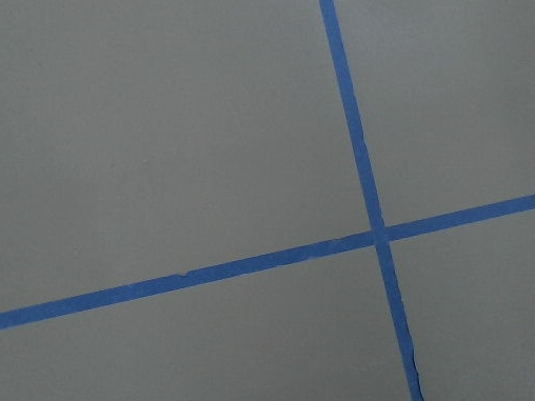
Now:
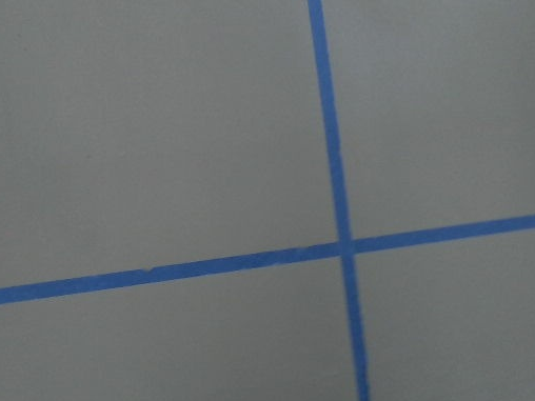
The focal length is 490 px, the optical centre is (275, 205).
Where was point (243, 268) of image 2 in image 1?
[279, 265]
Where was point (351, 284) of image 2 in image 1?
[388, 272]
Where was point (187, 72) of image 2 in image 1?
[205, 73]
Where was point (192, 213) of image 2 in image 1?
[222, 213]
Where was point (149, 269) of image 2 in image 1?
[184, 274]
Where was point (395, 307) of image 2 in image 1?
[435, 292]
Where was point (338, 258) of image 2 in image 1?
[373, 247]
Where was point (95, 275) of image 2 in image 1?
[131, 284]
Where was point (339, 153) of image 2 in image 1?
[364, 140]
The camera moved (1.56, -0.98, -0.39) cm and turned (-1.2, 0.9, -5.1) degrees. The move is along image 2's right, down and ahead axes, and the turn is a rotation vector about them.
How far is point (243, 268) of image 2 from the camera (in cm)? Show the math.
In image 1: (279, 265)
Lens distortion: small
With the camera's turn undone = (279, 265) rotated by (1.2, -0.9, 5.1) degrees = (266, 254)
Parallax in x = 266 - 243 = 23 px
Pixels from centre = 266 - 275 = -9 px
Depth = (focal length * move right - pixels from centre * move ahead) / parallax = (490 * 1.56 - (-9) * (-0.39)) / 23 = (764.4 - 3.51) / 23 = 760.89 / 23 = 33.1 cm
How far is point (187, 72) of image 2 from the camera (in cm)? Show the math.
In image 1: (205, 73)
Lens distortion: small
With the camera's turn undone = (205, 73) rotated by (1.2, -0.9, 5.1) degrees = (209, 56)
Parallax in x = 209 - 187 = 22 px
Pixels from centre = 209 - 275 = -66 px
Depth = (focal length * move right - pixels from centre * move ahead) / parallax = (490 * 1.56 - (-66) * (-0.39)) / 22 = (764.4 - 25.74) / 22 = 738.66 / 22 = 33.6 cm
